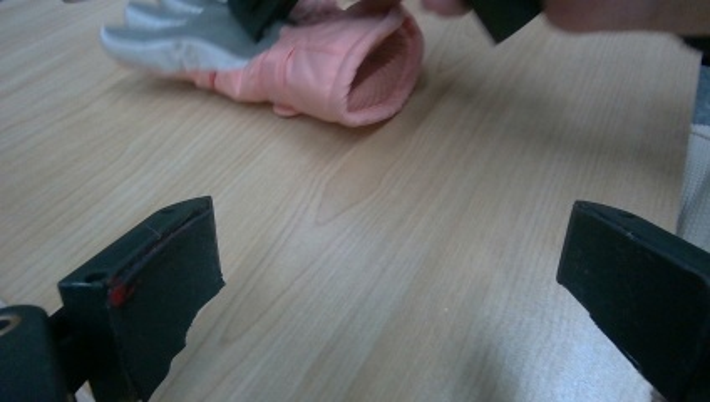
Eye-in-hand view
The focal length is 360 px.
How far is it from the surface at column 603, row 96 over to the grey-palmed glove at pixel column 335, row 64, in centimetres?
Looks like 14.7 cm.
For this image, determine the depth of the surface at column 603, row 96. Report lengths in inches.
Its depth is about 7.7 in.
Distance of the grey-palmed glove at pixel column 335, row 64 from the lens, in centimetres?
It's roughly 17.3 cm from the lens.
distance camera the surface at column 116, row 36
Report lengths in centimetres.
22.5 cm, roughly.
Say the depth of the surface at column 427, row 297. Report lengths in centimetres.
13.6 cm or so.
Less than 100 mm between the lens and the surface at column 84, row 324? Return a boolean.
true
